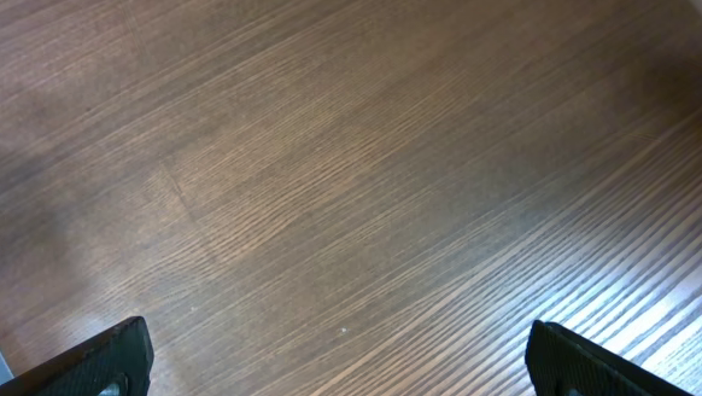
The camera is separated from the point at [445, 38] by 34.8 centimeters.
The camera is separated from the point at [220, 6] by 33.8 centimeters.
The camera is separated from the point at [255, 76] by 33.2 centimeters.
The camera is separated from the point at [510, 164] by 33.7 centimeters.
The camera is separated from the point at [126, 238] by 30.9 centimeters.
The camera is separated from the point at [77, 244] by 30.6 centimeters.
